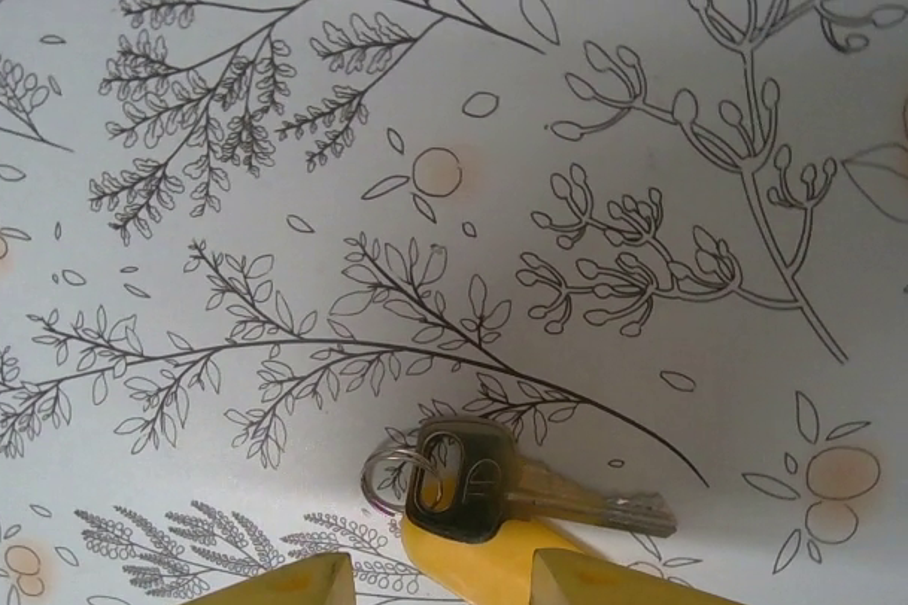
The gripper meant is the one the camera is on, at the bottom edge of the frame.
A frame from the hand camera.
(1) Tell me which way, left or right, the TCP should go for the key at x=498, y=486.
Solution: right
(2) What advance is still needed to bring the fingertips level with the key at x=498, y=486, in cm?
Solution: 2.2cm
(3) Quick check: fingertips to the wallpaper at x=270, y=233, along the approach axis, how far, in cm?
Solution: 4.2cm
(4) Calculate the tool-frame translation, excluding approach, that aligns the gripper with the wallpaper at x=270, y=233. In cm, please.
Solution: left 3.3cm, then up 4.6cm
